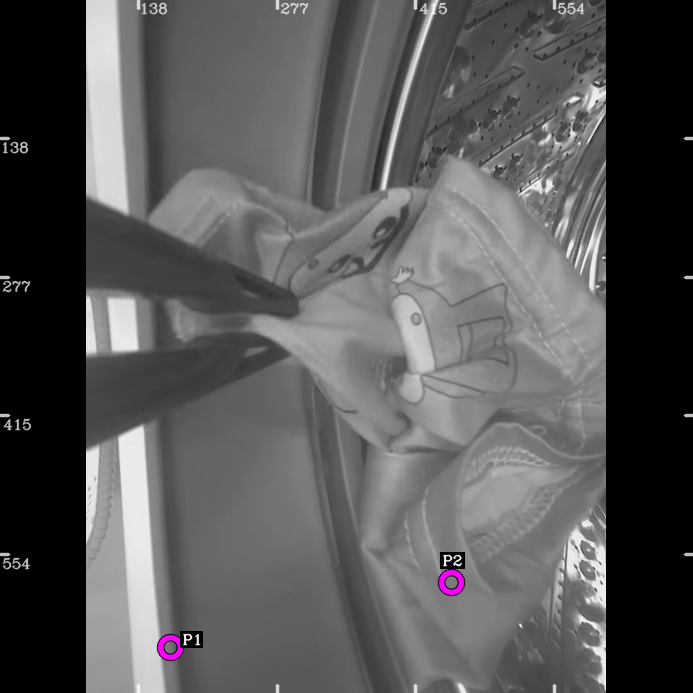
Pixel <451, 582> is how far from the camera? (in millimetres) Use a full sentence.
From where the picture was taken, pixel <451, 582> is about 101 millimeters away.
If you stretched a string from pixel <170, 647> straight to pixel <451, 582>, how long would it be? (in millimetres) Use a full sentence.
Going straight from pixel <170, 647> to pixel <451, 582> covers 77 millimeters.
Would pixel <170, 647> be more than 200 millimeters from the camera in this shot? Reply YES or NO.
NO.
